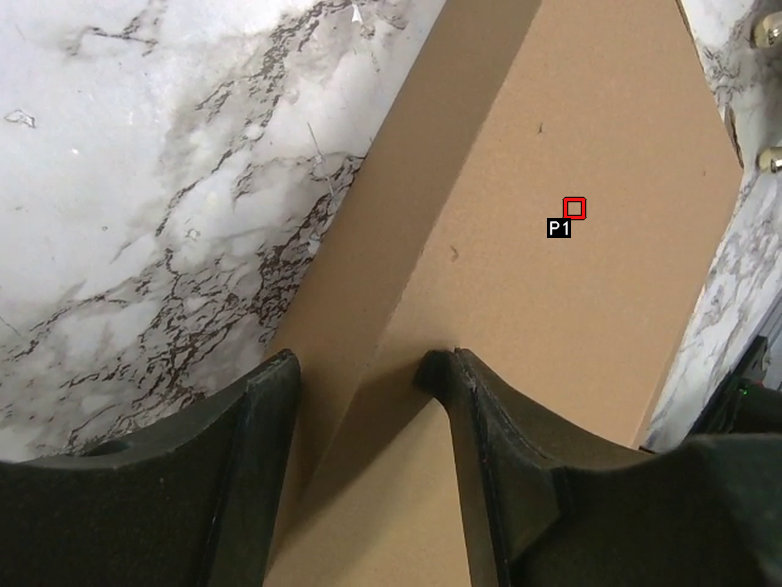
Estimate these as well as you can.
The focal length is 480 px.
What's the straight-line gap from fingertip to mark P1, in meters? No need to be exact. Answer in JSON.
{"estimate_m": 0.09}
